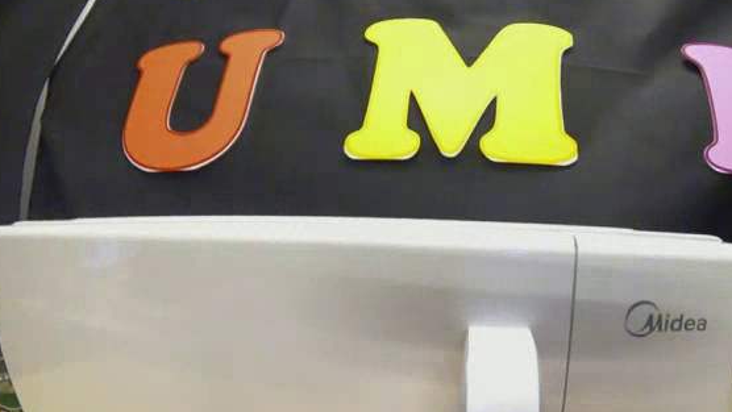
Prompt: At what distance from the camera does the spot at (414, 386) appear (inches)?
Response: 4.5

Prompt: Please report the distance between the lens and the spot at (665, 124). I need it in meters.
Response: 0.499

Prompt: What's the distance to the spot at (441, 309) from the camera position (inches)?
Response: 4.4

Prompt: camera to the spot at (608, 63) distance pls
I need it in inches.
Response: 21.6

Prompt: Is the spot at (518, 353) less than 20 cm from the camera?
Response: Yes

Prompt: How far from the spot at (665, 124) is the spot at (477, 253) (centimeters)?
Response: 57.8

